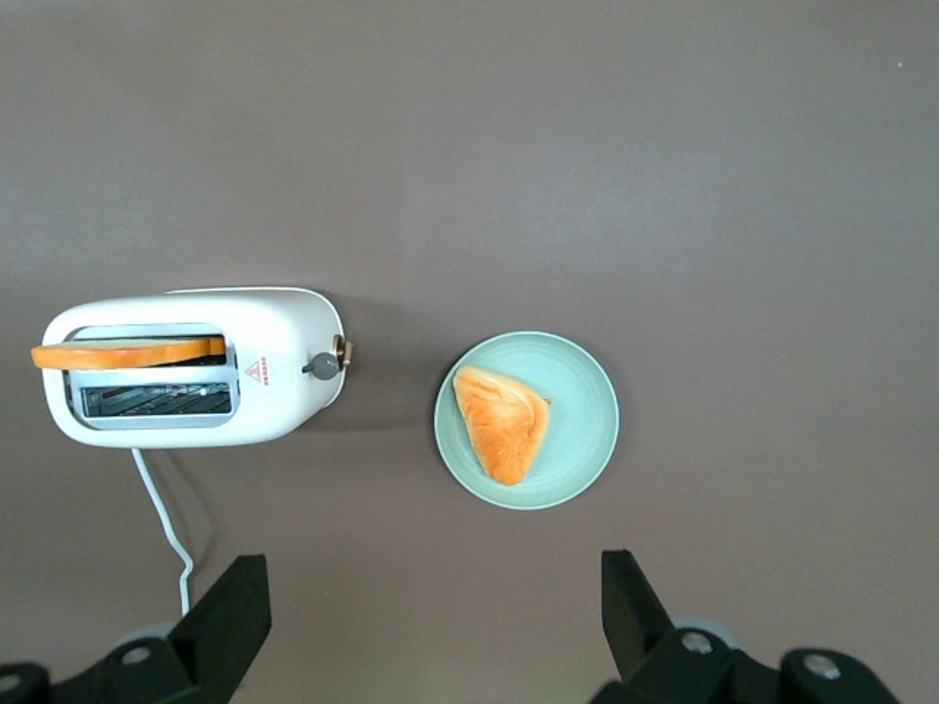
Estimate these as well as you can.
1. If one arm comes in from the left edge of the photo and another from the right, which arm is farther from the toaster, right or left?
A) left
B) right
B
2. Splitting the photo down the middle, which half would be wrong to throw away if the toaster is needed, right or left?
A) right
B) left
B
